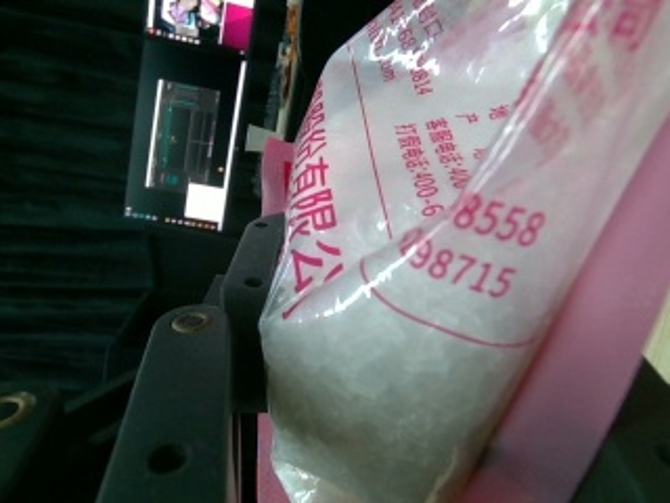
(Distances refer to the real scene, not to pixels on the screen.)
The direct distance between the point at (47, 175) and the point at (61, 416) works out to 2.44 m.
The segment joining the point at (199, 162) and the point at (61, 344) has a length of 1.26 m.
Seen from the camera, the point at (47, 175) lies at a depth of 2.09 m.
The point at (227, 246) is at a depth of 1.91 m.
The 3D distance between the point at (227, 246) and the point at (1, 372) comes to 1.43 m.
